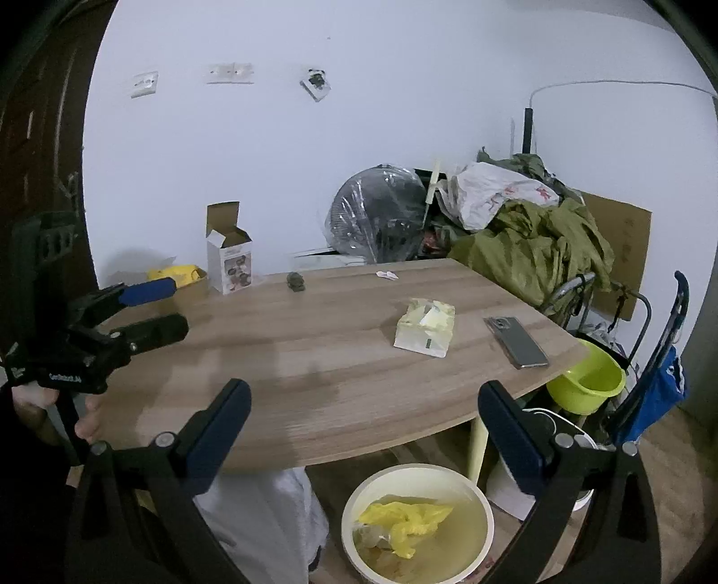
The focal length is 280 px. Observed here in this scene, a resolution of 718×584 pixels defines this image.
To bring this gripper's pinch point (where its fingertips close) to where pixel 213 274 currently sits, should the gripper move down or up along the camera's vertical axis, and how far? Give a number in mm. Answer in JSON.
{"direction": "up", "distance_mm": 100}

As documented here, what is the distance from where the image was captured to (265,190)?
85.7 cm

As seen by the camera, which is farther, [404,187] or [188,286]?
[404,187]

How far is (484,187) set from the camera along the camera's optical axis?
3.023 feet

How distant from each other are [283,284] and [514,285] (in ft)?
2.12

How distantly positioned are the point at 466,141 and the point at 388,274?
41.79 inches

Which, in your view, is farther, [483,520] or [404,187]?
[404,187]

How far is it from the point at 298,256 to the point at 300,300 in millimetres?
460

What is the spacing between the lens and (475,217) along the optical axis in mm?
933

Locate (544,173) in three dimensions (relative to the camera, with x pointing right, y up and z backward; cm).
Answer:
(102.9, 71.7, -119.0)

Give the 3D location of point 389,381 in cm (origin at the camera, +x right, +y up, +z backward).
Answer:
(4.0, -12.2, -40.0)

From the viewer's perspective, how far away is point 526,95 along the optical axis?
1.36 m

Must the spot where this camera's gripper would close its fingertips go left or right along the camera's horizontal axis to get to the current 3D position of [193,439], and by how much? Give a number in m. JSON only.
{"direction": "left", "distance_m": 0.054}

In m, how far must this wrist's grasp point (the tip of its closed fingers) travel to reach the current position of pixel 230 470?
0.25

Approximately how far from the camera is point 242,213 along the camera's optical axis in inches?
33.43

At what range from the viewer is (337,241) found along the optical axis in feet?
3.44

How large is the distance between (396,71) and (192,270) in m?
1.11

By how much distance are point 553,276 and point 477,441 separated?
518 mm

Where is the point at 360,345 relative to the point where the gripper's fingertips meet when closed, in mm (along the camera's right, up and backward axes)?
(-6, -43, -349)

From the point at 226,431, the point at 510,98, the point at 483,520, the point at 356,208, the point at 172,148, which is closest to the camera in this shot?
the point at 226,431

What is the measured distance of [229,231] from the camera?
63.1 centimetres

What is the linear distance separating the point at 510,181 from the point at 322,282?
85.9 centimetres

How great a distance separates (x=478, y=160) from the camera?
1.36 metres

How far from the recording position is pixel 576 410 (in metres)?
0.77

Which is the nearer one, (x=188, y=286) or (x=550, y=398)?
(x=188, y=286)

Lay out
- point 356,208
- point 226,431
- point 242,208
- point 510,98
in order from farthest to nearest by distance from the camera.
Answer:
point 510,98, point 356,208, point 242,208, point 226,431

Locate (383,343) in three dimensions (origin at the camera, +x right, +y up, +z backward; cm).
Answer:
(3.5, -7.8, -48.6)
